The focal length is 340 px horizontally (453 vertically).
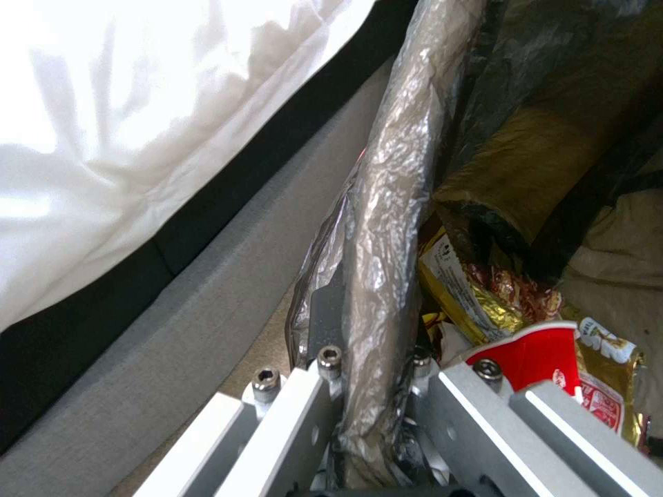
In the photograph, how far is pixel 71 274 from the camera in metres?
0.308

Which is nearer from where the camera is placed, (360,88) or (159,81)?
(159,81)

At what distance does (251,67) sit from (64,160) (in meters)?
0.194

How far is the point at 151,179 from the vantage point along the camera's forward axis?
336 mm

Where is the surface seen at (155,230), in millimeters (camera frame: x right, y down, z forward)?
(-188, -17, 362)

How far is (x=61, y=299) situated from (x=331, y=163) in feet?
1.238

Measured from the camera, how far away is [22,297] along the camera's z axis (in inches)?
10.81

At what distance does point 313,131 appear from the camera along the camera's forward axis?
0.505 metres

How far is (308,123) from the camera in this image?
0.495 meters

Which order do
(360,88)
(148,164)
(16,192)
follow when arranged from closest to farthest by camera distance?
1. (16,192)
2. (148,164)
3. (360,88)

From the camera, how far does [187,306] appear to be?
41.9cm

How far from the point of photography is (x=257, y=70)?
0.391 meters

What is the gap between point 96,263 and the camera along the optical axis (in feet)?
1.062

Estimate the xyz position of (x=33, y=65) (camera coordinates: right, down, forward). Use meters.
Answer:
(-0.243, -0.114, 0.273)

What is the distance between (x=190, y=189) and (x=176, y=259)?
71mm

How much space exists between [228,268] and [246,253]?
0.030 metres

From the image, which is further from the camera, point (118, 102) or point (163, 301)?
point (163, 301)

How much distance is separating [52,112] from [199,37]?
137mm

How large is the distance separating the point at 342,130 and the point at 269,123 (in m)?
0.142

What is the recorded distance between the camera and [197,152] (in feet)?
1.203

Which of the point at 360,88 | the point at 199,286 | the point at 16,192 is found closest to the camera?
the point at 16,192

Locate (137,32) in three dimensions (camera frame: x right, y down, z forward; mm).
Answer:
(-179, -153, 310)
